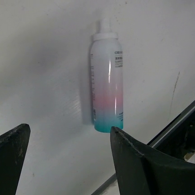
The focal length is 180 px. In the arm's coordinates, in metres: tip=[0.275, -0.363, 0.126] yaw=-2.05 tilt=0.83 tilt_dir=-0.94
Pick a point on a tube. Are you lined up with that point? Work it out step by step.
Tube: at (107, 86)
Spot straight below the gripper: (37, 110)
Gap right in the picture ≈ 0.086 m
Gap up in the picture ≈ 0.034 m
Picture right, in the arm's axes = (cos(yaw), sin(yaw)) = (cos(-2.05), sin(-2.05)) = (-0.461, -0.887)
Picture up, in the arm's axes = (-sin(yaw), cos(yaw)) = (0.887, -0.461)
Move = gap right × picture right + gap up × picture up = 0.086 × (-0.461, -0.887) + 0.034 × (0.887, -0.461) = (-0.009, -0.092) m
Target = tip + move = (0.275, -0.363) + (-0.009, -0.092) = (0.266, -0.455) m
Length of the move = √((-0.009)² + (-0.092)²) = 0.092 m
Lined up (within 0.02 m)? 0.092 ≥ 0.02, so no
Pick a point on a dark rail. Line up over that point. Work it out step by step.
Dark rail: at (184, 117)
Spot straight below the gripper: (37, 110)
Gap right in the picture ≈ 0.315 m
Gap up in the picture ≈ -0.036 m
Picture right, in the arm's axes = (cos(yaw), sin(yaw)) = (cos(-2.05), sin(-2.05)) = (-0.461, -0.887)
Picture up, in the arm's axes = (-sin(yaw), cos(yaw)) = (0.887, -0.461)
Move = gap right × picture right + gap up × picture up = 0.315 × (-0.461, -0.887) + (-0.036) × (0.887, -0.461) = (-0.177, -0.263) m
Target = tip + move = (0.275, -0.363) + (-0.177, -0.263) = (0.098, -0.626) m
Length of the move = √((-0.177)² + (-0.263)²) = 0.317 m
Lined up already (within 0.02 m)? 0.317 ≥ 0.02, so no
